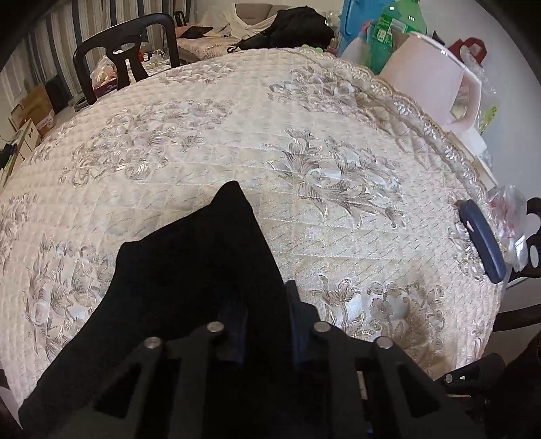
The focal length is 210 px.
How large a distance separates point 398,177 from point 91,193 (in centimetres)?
38.7

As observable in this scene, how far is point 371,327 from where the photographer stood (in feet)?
0.491

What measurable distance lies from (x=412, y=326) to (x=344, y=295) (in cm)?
8.5

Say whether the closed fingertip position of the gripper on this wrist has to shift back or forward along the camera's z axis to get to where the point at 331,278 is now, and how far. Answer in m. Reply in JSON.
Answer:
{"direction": "forward", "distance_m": 0.036}

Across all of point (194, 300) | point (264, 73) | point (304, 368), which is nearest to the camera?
point (304, 368)

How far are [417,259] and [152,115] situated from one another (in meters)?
0.398

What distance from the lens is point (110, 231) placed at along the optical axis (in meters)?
0.160

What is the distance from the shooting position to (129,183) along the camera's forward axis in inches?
7.32

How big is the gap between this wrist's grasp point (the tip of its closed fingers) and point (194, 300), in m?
0.055

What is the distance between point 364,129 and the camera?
0.274 m

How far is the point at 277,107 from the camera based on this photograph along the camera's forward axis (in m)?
0.268

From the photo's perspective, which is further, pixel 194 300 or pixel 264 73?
pixel 264 73

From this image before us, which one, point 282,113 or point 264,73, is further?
point 264,73

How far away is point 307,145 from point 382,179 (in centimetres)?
10.3

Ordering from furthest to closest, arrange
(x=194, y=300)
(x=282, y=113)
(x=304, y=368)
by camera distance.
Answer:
(x=282, y=113) > (x=194, y=300) > (x=304, y=368)

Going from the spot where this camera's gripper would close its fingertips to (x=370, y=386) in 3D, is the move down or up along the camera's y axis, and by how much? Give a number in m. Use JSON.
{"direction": "down", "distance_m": 0.022}

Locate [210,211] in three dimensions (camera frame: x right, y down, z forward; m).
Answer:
(-0.048, -0.018, 0.171)

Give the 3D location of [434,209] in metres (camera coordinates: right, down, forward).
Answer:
(0.233, -0.033, 0.221)

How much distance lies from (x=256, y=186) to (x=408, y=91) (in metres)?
0.292

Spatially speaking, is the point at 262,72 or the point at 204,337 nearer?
the point at 204,337

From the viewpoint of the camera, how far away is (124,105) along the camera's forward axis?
0.257 meters

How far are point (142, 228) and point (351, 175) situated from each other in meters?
0.227

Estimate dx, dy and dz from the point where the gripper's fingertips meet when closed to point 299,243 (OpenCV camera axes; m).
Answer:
(0.028, -0.025, 0.047)

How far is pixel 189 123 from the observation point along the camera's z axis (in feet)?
0.773

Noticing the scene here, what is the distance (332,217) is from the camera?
0.193m

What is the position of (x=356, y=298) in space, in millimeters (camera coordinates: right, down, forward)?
(76, 55, 161)

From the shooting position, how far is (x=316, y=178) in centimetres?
21.3
